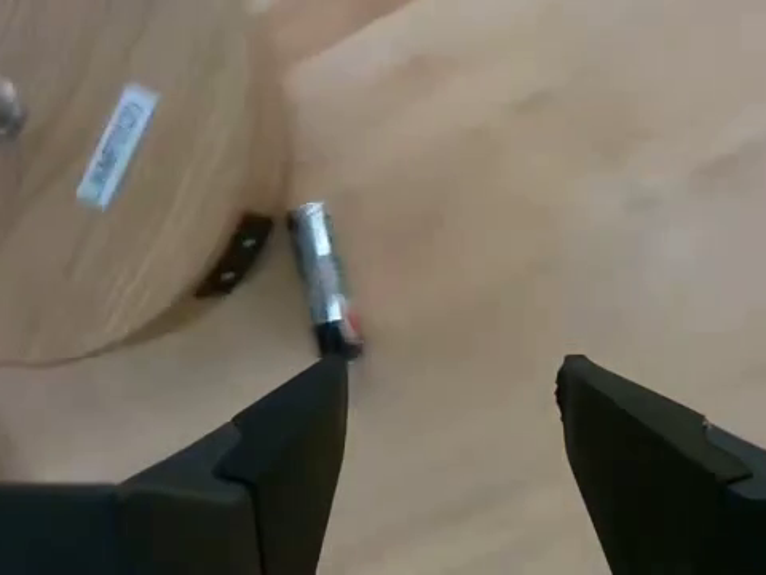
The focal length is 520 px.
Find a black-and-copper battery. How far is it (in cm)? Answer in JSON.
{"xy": [335, 318], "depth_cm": 16.9}
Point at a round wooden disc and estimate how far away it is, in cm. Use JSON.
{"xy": [42, 273], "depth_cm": 14.7}
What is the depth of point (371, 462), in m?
0.181
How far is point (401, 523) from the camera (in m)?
0.182
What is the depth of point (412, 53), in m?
0.173
